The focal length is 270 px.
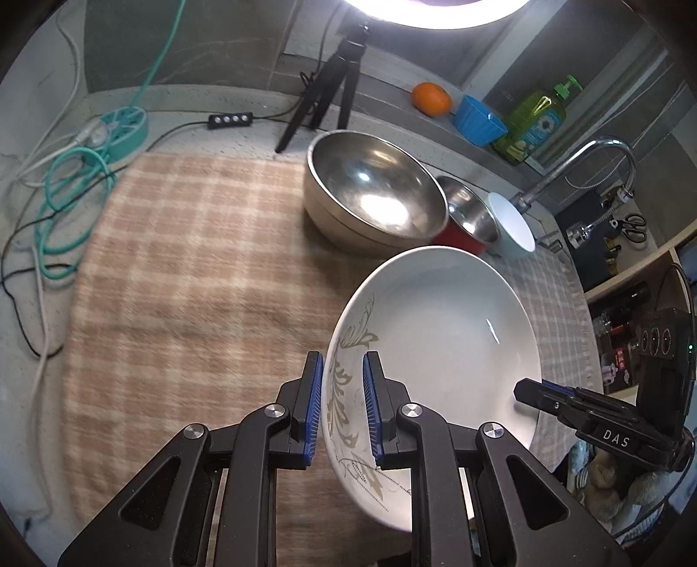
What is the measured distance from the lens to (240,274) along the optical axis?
0.700 ft

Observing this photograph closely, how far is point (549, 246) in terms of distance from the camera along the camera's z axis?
1.718 feet

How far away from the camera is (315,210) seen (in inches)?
8.30

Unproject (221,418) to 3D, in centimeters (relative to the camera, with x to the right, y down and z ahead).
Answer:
(-9.0, 9.4, 16.6)

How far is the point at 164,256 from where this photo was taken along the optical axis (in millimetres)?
192

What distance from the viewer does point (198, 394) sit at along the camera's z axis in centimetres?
16.6

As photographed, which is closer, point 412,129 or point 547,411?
point 547,411

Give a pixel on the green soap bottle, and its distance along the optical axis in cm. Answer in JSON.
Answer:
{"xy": [538, 117], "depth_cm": 35.1}

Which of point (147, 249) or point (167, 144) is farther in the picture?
point (167, 144)

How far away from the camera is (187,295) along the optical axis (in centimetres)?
18.8

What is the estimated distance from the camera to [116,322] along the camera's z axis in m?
0.155

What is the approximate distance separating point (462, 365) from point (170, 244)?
251mm

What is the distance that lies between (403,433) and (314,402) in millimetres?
31

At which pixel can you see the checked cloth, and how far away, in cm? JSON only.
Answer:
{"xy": [187, 271], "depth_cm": 19.6}

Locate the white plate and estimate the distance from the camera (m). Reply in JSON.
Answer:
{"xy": [440, 344], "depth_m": 0.159}

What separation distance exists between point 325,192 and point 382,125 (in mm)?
300

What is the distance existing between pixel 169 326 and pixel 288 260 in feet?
0.388

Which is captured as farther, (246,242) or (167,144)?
(167,144)

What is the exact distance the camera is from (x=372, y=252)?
222mm

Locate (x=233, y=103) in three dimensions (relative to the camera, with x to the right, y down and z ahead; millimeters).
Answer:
(-173, -292, 319)
